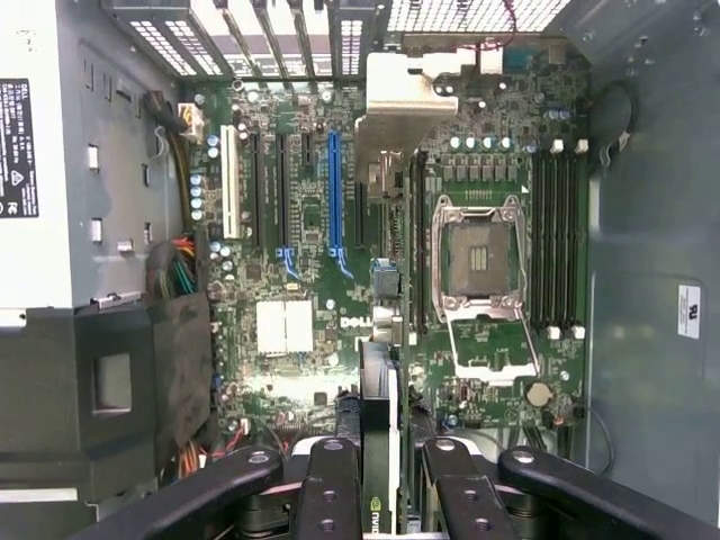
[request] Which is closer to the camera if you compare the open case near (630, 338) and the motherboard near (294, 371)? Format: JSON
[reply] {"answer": "open case"}
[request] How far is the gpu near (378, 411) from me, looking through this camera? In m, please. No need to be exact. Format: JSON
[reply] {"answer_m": 0.13}
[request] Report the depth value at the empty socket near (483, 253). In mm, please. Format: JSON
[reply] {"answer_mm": 359}
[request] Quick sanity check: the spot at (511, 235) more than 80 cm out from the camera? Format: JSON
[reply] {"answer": false}
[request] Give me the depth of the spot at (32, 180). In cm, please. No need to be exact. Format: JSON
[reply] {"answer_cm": 21}
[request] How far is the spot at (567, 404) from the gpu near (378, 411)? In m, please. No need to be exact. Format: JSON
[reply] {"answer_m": 0.30}
